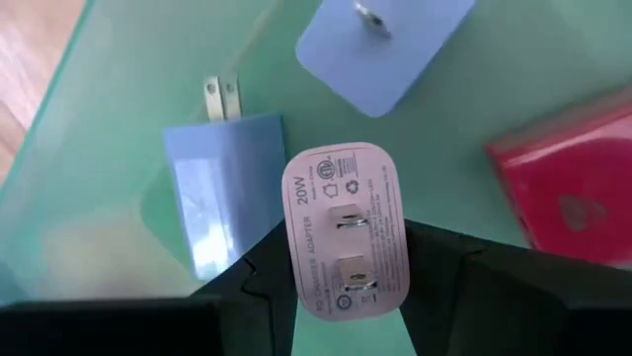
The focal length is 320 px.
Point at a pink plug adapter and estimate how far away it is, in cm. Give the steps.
Position in the image: (345, 229)
Edge pixels: (334, 146), (357, 318)
Apparent size = sqrt((357 - 334)**2 + (318 - 146)**2) = 174 px
Real size ~ 4.4 cm
Distance from the camera = focal length * real size / apparent size = 320 * 4.4 / 174 = 8.1 cm
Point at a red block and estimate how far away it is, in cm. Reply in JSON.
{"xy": [567, 188], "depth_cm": 9.2}
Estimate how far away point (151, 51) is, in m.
0.153
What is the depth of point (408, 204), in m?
0.136
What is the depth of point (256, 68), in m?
0.140
